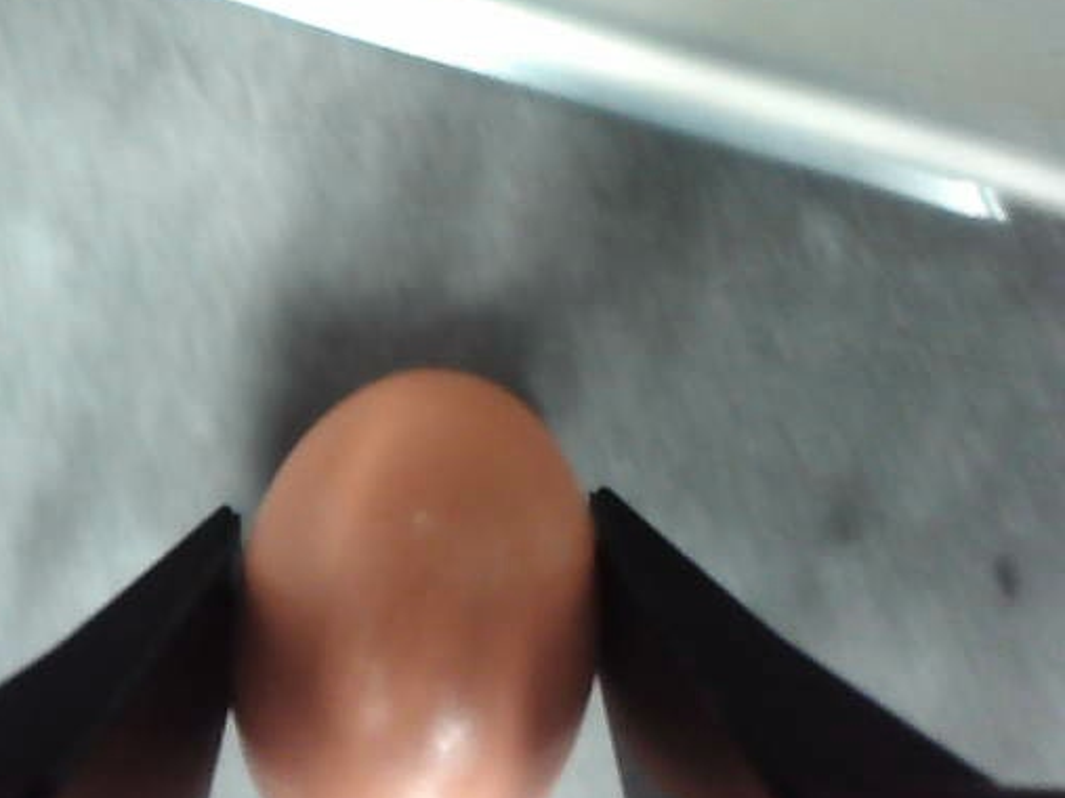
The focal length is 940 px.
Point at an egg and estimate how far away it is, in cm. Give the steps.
Position in the image: (414, 670)
Edge pixels: (244, 589), (593, 589)
Span in the image = 593 - 244 = 349 px
Physical span ~ 3.7 cm
Depth = focal length * physical span / span in the image = 940 * 3.7 / 349 = 10.0 cm
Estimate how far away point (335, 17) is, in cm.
13.5
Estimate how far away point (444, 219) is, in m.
0.136
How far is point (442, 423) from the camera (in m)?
0.104
